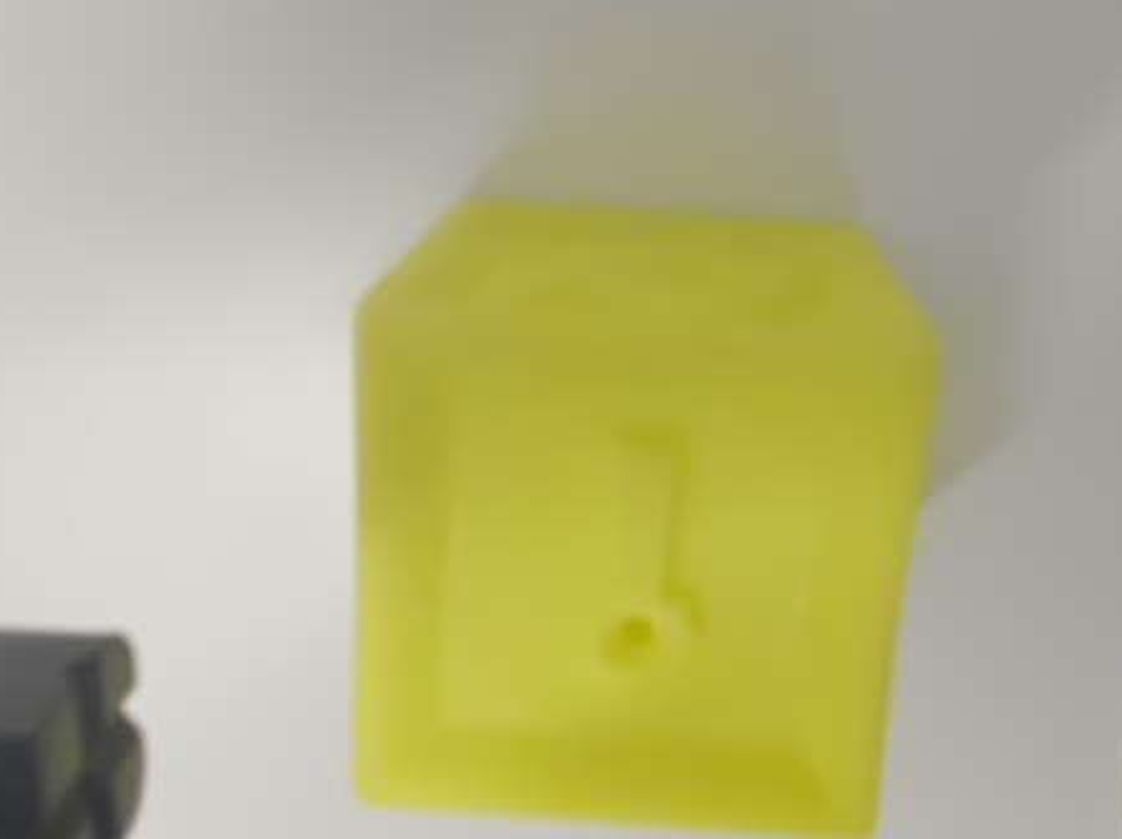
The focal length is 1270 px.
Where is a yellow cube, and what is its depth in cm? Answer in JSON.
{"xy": [644, 424], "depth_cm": 12.0}
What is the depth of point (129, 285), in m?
0.169
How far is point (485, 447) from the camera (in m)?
0.120
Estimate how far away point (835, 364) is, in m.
0.118
